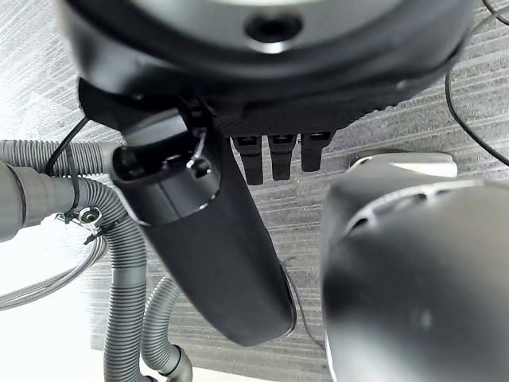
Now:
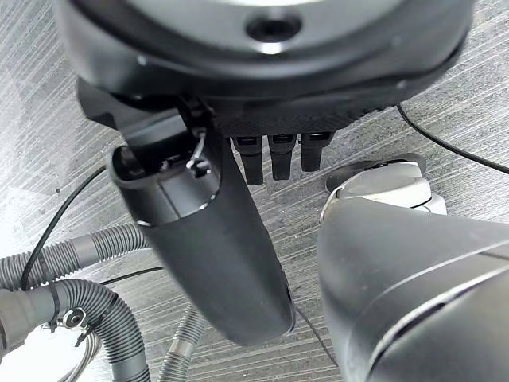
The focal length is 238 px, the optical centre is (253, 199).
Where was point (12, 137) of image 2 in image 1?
[43, 41]
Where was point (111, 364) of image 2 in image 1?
[114, 269]
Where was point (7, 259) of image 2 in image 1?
[35, 142]
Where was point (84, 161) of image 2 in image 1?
hidden
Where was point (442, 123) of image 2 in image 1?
[487, 130]
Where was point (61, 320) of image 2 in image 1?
[76, 215]
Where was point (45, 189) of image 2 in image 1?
[68, 103]
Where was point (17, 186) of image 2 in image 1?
[40, 93]
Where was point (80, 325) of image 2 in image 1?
[94, 224]
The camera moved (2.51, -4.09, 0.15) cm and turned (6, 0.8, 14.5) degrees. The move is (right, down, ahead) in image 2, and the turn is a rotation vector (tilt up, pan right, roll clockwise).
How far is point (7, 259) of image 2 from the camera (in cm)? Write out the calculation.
In image 1: (35, 142)
Lens distortion: small
Corrected for the turn = (35, 142) rotated by (-6, -0.8, -14.5) degrees = (26, 224)
Disparity in y = 224 - 259 = -35 px
Pixels from centre = 224 - 199 = 25 px
Depth = (focal length * move down - pixels from centre * move ahead) / disparity = (238 * (-4.09) - 25 * 0.15) / (-35) = (-973.42 - 3.75) / (-35) = -977.17 / (-35) = 27.9 cm
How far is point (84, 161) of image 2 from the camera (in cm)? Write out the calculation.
In image 1: hidden, so can't triangulate
Estimated depth ~ 77.0 cm
